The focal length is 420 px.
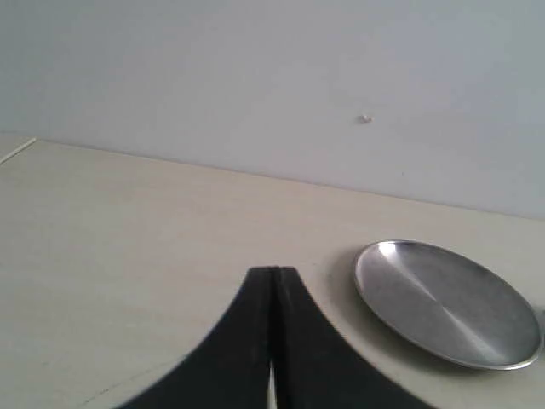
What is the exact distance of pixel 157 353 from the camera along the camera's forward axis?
353 mm

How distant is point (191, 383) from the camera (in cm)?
6.4

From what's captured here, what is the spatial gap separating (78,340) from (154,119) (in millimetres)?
388

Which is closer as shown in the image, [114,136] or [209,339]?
[209,339]

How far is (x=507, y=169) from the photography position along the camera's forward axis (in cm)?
68.6

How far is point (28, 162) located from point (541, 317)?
2.276 ft

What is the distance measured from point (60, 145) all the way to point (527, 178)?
758 mm

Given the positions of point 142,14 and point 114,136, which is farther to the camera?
point 114,136

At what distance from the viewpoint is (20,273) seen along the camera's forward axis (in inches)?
16.12

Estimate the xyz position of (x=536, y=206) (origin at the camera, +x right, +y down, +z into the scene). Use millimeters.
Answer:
(447, 36, 715)

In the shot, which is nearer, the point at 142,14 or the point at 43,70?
the point at 142,14

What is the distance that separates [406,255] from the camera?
20.93 inches

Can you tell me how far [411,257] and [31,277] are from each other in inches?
16.72

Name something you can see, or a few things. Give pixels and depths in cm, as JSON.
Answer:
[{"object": "plate", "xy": [448, 303], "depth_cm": 47.5}]

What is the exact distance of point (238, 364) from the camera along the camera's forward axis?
0.07 m

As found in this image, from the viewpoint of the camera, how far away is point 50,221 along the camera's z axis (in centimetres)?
49.0

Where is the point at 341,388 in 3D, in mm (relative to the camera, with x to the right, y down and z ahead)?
(10, 30, 63)

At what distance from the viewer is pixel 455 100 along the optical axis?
63.5 centimetres
